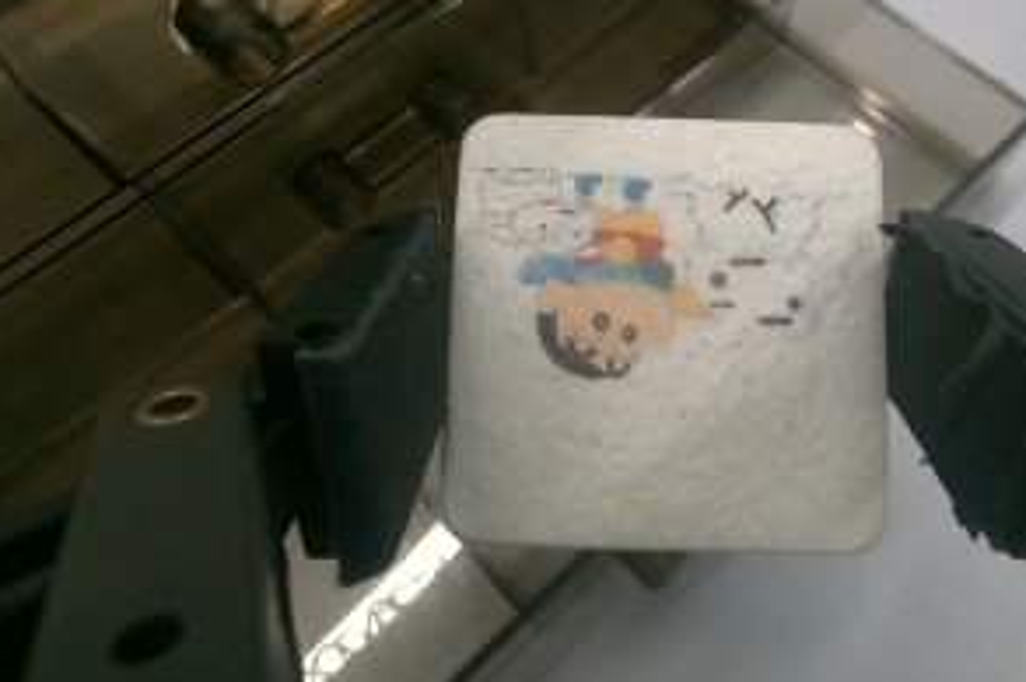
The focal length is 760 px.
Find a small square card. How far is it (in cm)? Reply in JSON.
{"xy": [670, 424], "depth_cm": 10.4}
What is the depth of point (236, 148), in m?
0.112
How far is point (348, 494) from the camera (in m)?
0.079
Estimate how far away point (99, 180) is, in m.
0.101
